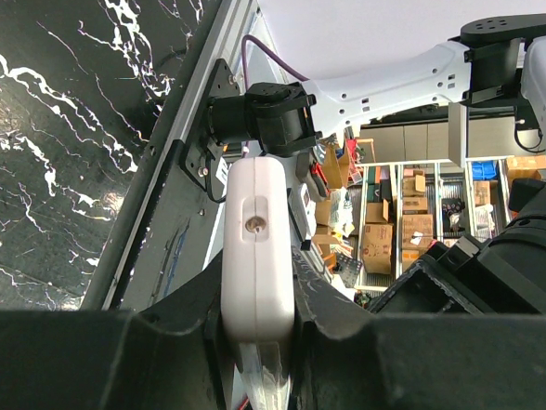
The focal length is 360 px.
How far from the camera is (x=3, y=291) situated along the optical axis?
25.5 cm

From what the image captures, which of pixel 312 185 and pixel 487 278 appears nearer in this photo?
pixel 487 278

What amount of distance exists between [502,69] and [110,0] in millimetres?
434

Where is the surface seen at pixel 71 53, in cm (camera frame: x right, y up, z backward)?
(-17.6, 13.2, -30.9)

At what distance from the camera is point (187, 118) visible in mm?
464

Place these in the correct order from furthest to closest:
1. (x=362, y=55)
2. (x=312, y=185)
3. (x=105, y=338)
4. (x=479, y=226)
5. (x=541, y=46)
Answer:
(x=479, y=226), (x=312, y=185), (x=362, y=55), (x=541, y=46), (x=105, y=338)

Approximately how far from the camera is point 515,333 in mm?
33

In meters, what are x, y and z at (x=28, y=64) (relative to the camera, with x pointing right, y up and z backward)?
(-0.190, 0.109, -0.273)

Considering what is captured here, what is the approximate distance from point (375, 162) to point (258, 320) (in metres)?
4.10

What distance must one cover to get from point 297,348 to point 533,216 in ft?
0.64

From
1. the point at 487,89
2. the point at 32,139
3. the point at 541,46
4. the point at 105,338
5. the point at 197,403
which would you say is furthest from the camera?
the point at 487,89

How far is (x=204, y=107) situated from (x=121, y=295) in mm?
263

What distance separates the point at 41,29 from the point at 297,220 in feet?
2.04

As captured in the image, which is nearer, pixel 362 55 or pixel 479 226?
pixel 362 55

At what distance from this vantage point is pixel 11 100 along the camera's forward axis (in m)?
0.26

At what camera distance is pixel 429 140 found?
3766 mm

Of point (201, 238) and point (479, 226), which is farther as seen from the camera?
point (479, 226)

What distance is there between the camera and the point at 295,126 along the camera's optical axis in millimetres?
440

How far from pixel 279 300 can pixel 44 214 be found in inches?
10.91

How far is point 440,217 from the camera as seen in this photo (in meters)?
3.68

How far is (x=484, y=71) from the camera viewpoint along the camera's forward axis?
0.42 m

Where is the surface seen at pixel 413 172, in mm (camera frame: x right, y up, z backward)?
(1491, 345, -3858)

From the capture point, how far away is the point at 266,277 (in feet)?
0.27
